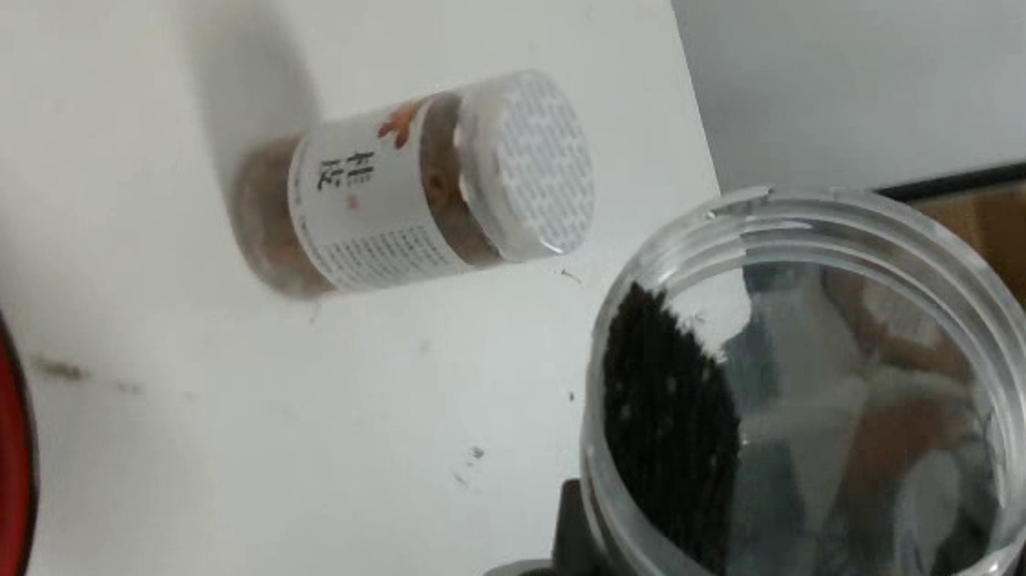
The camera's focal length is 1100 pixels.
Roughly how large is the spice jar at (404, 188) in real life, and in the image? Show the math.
Physical span ≈ 13.2 cm
Edge pixels: (234, 221), (588, 154)
Apparent span = √((588 - 234)² + (221 - 154)²) = 360 px
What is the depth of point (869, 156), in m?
1.13
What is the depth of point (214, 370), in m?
0.40
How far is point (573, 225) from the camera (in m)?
0.39
